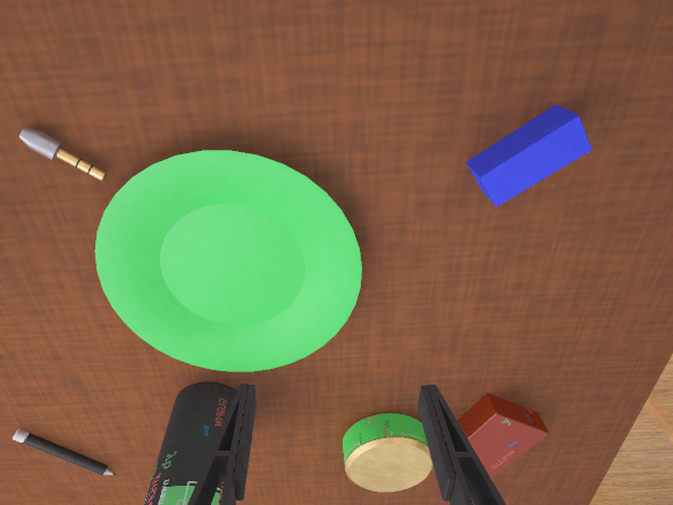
which direction should the robot hand go, and how much, to face the pen located at (61,453) straight on
Roughly is fine.
left: 255 mm; down: 257 mm
Where does the plug located at (57,151) sit relative to the end effector, in its frame, along all three axes? Roughly is fine.
left: 165 mm; up: 43 mm; forward: 157 mm
Before approaching the block located at (530,154), how far must I move horizontally and vertically to be lined up? Roughly is fine.
right: 119 mm; up: 45 mm
The can located at (386,452) within 500 mm of the fingers' ends? Yes or no?
yes
If the end effector should aim straight at the box located at (501,431), what in-plane move is needed? Roughly is fine.
right: 165 mm; down: 214 mm
The can located at (183,460) — how much sideways and how much up or down to line up? Roughly is fine.
left: 104 mm; down: 168 mm
Is the plate located at (228,261) within a radius of 300 mm around the gripper fingertips? Yes or no?
yes
to reach pixel (422,80) the gripper should move how much each direction in its frame
Roughly is fine.
right: 56 mm; up: 82 mm; forward: 168 mm
